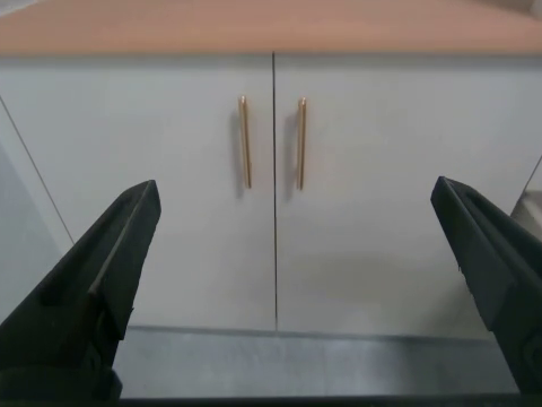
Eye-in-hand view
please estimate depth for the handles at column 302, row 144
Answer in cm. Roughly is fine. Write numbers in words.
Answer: Forty-nine centimetres.
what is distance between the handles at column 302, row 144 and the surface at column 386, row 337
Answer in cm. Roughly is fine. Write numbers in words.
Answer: Sixty-eight centimetres.
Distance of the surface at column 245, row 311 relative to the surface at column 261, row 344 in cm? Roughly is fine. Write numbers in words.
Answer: Nineteen centimetres.
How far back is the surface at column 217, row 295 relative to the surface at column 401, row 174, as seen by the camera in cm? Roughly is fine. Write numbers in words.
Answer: Twenty-two centimetres.
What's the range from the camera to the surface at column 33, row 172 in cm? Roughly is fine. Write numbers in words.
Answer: Fifty-eight centimetres.
